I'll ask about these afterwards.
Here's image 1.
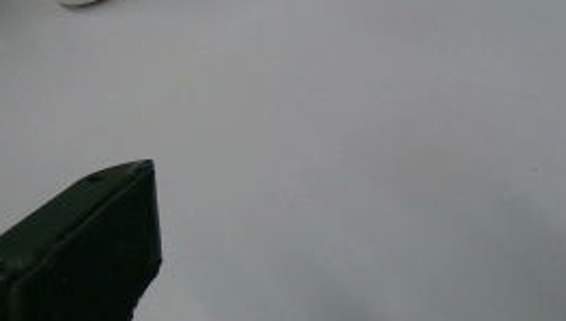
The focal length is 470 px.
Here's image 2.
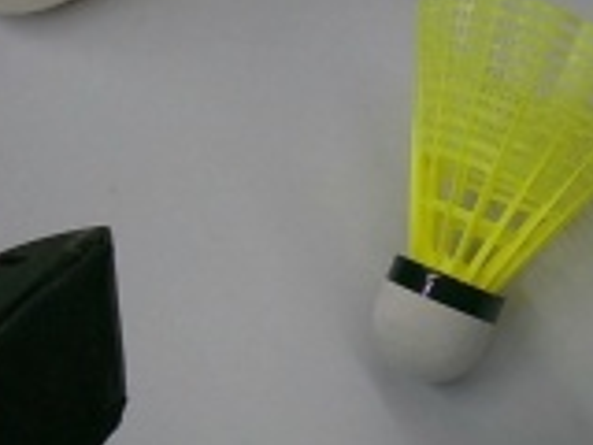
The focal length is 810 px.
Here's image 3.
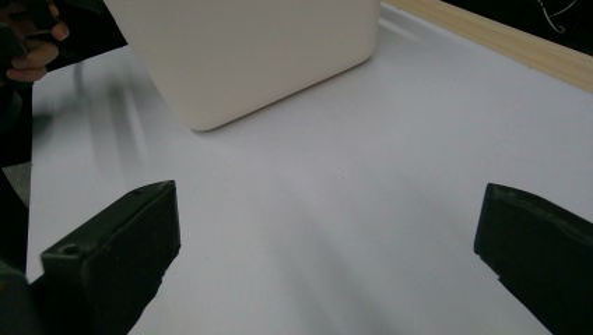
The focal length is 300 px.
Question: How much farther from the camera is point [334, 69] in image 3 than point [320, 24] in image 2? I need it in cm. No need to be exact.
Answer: 10 cm

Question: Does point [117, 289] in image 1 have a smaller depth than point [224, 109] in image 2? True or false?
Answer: True

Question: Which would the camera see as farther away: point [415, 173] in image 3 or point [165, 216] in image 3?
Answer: Point [415, 173] in image 3

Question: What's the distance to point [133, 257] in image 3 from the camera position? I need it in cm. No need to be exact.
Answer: Around 7 cm

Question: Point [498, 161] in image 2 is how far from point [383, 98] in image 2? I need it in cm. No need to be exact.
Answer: Around 7 cm

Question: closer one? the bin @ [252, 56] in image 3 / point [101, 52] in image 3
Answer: The bin @ [252, 56] in image 3

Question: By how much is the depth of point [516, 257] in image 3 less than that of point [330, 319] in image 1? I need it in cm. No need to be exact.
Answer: 10 cm

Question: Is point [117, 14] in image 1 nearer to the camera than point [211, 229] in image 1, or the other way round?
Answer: Point [211, 229] in image 1

